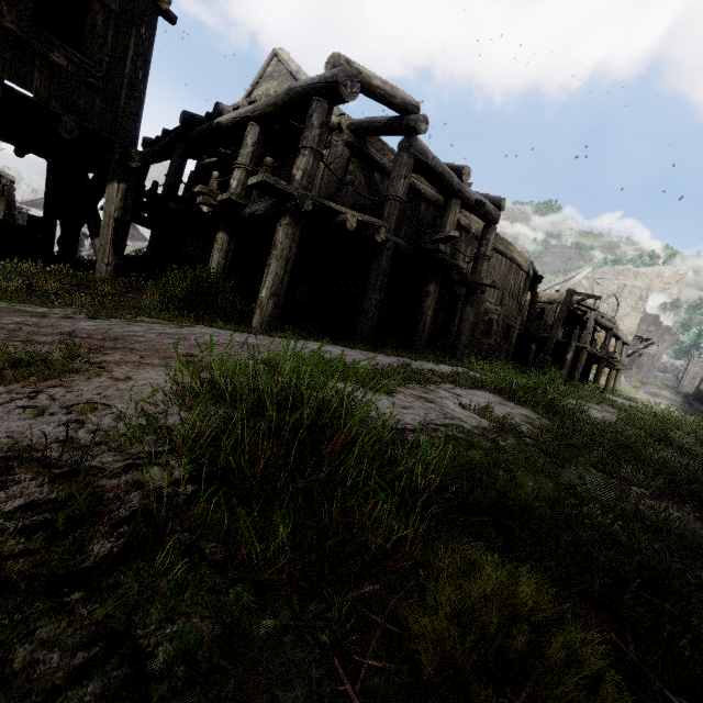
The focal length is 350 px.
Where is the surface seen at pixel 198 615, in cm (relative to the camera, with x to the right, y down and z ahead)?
(-49, 85, 113)

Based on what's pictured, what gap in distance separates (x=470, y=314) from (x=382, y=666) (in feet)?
35.3

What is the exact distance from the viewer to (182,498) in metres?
1.54

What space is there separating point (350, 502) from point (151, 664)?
931 millimetres

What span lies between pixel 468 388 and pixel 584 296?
48.8 feet

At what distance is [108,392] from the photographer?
2.26m

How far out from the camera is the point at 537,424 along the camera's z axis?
4645mm

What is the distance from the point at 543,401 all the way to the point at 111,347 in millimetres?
5661

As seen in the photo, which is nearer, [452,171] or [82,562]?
[82,562]

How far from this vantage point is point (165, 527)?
1.39 metres

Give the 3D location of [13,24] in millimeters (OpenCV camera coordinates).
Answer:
(-5184, -5015, 5395)

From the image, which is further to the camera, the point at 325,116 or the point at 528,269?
the point at 528,269

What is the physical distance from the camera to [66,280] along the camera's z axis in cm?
649

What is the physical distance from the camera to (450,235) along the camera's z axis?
7.95 m

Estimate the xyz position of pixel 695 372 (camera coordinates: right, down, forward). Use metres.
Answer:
(50.85, 3.16, 51.91)

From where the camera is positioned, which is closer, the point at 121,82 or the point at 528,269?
the point at 121,82

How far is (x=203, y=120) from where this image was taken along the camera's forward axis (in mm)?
10406

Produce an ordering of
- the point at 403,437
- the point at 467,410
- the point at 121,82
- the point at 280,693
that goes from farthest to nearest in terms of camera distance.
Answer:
the point at 121,82
the point at 467,410
the point at 403,437
the point at 280,693

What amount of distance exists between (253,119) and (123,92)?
96.3 inches

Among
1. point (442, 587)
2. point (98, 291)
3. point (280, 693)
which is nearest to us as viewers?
point (280, 693)

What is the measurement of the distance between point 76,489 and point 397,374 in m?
4.19

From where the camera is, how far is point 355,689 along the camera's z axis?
44.8 inches

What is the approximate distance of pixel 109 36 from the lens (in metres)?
6.25
